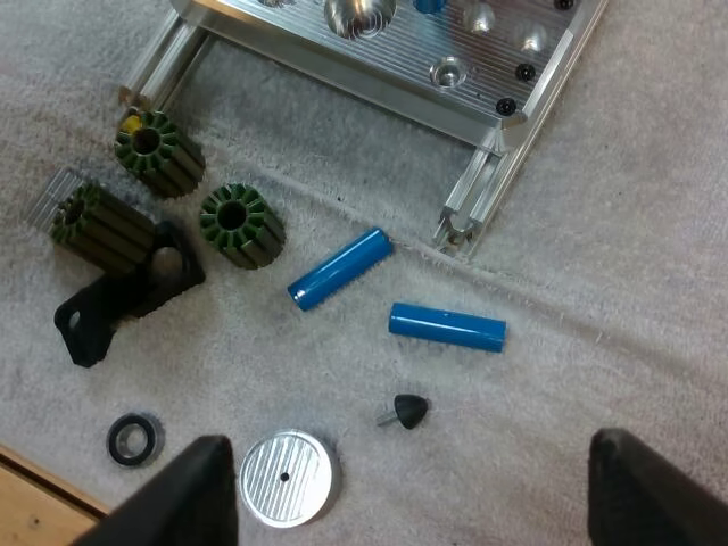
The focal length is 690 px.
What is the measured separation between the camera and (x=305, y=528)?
1.251 feet

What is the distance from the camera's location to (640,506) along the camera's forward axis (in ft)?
0.301

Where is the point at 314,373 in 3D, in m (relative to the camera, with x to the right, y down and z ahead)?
(-0.034, 0.052, 0.403)

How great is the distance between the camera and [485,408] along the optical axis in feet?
1.257

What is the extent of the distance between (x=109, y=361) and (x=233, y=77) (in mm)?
200

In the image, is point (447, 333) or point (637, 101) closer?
point (447, 333)

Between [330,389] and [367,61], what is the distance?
7.31 inches

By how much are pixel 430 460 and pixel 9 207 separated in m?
0.320

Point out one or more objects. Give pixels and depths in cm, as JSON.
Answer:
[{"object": "small black bumper", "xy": [406, 411], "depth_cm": 37.4}]

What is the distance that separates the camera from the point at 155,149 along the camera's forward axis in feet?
1.383

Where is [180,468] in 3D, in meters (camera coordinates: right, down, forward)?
(-0.026, 0.025, 0.095)

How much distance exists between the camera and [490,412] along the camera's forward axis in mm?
382

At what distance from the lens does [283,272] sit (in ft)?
1.385

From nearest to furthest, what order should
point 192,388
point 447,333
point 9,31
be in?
point 447,333 < point 192,388 < point 9,31

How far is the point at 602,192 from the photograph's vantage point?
40.5cm

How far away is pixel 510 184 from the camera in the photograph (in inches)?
16.24

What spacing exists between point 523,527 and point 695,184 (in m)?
0.214

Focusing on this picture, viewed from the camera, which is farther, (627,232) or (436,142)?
(436,142)
